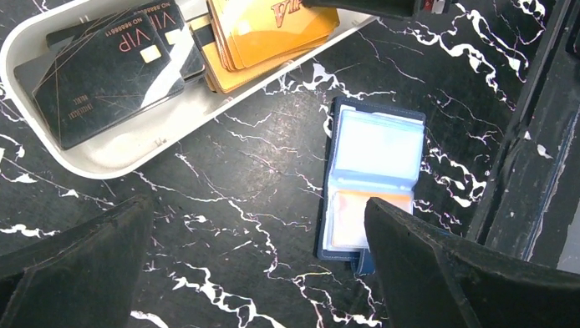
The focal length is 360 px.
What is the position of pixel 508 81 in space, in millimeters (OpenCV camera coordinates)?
(257, -98, 443)

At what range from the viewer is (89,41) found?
211mm

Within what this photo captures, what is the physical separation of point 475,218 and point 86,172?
40.6 cm

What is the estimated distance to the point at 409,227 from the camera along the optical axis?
10.9 cm

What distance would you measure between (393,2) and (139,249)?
217 millimetres

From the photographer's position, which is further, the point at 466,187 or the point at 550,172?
the point at 550,172

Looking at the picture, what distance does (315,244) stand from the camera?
35.1cm

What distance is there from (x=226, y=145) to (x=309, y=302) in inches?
6.73

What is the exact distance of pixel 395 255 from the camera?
0.393 ft

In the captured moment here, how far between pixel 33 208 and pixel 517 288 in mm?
306

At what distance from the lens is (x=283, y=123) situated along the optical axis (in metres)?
0.336

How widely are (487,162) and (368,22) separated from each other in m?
0.217

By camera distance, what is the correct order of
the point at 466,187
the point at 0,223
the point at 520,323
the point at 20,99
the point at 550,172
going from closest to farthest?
the point at 520,323, the point at 20,99, the point at 0,223, the point at 466,187, the point at 550,172

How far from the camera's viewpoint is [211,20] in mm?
253

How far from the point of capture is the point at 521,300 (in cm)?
6.4

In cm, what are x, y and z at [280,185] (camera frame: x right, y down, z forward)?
(-1.0, 2.0, 33.6)

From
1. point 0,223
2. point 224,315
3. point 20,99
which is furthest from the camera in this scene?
point 224,315

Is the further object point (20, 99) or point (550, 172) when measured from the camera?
point (550, 172)

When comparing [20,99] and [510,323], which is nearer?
[510,323]

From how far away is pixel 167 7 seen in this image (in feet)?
0.780

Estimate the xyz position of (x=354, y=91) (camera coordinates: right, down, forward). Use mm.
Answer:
(64, -72, 364)

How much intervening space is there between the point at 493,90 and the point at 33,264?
475 millimetres

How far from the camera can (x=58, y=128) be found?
205 mm
